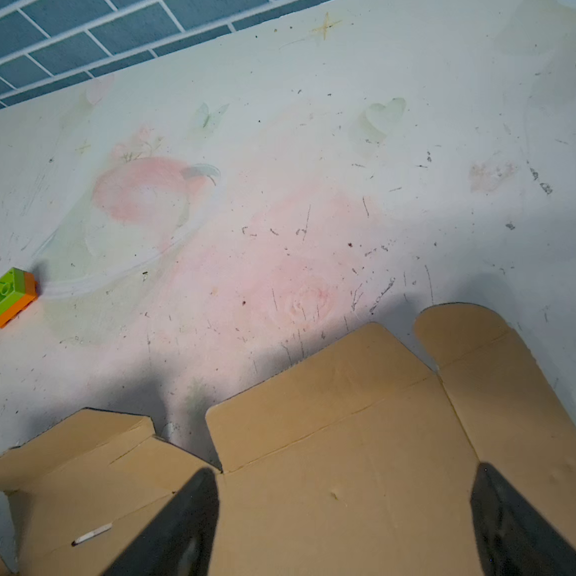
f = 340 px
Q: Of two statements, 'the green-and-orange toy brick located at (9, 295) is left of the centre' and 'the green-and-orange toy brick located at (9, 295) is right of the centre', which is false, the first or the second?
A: the second
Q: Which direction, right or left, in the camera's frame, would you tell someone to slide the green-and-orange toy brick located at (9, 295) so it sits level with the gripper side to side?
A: right
